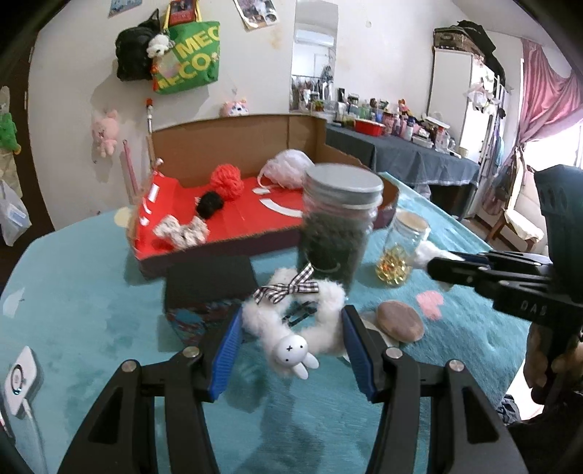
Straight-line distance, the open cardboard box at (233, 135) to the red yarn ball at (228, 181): 4.7 in.
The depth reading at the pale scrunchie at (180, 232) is 10.0 in.
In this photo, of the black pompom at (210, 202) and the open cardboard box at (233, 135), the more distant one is the open cardboard box.
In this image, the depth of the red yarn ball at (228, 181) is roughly 13.7 in.
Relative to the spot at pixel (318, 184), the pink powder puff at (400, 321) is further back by 1.8 in.
